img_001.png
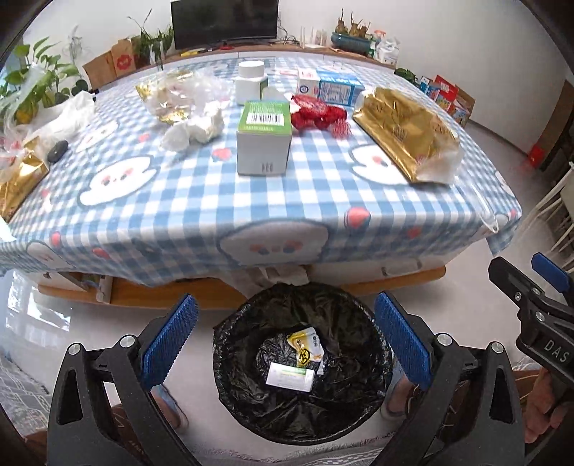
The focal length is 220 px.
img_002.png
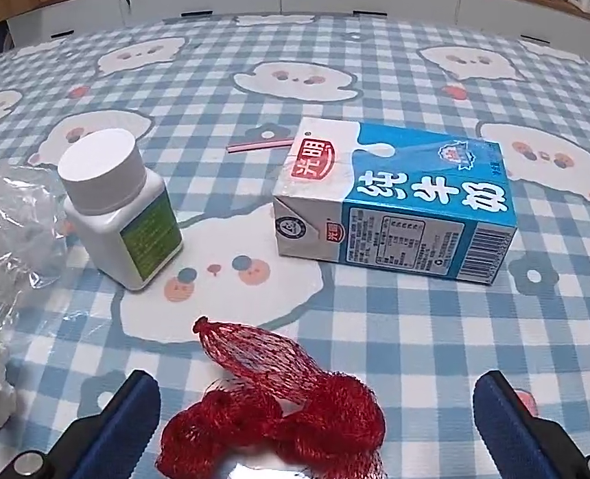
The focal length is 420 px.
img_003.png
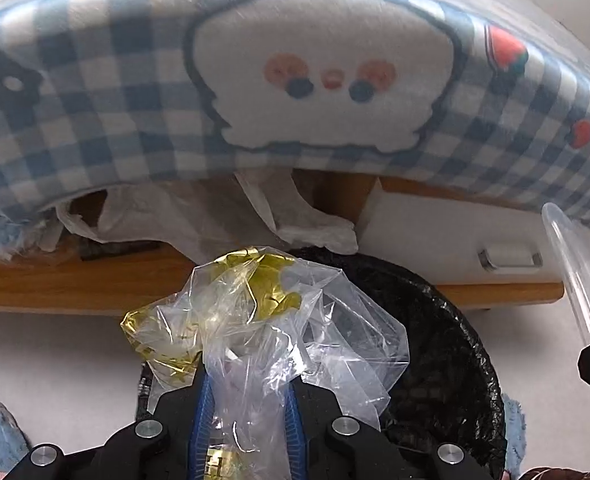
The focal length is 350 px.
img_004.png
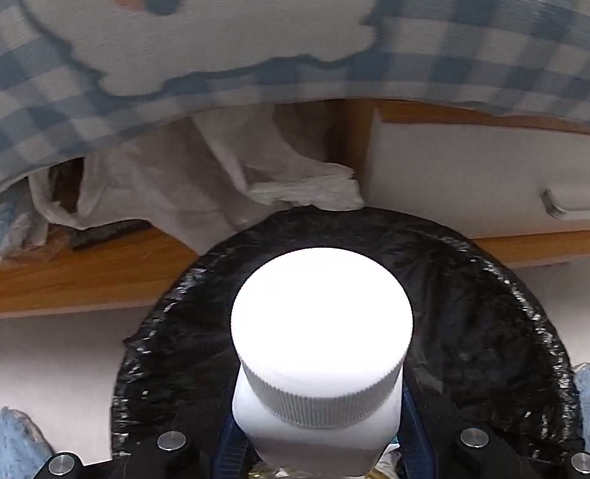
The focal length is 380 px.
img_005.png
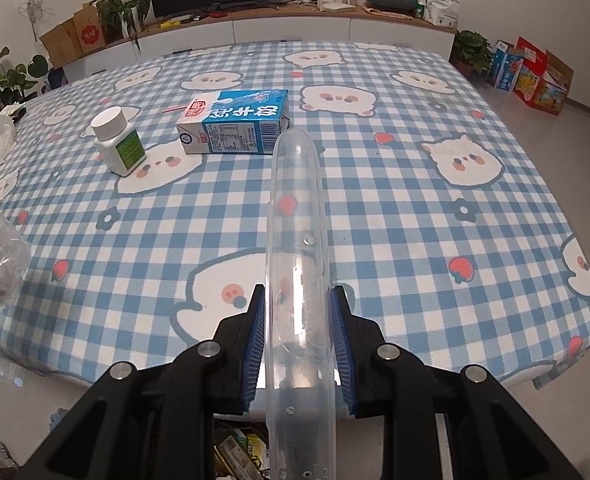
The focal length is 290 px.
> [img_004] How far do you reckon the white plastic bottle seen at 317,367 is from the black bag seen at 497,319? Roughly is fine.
approx 20 cm
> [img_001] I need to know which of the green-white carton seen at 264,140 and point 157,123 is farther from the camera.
I think point 157,123.
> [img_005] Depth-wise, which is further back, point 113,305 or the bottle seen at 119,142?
The bottle seen at 119,142, I'd say.
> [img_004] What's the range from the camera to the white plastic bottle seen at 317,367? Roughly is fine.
I'd say 7 cm.
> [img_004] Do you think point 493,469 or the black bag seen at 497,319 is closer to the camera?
Should be point 493,469.
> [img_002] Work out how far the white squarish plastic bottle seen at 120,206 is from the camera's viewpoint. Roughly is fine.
It's 17 cm away.
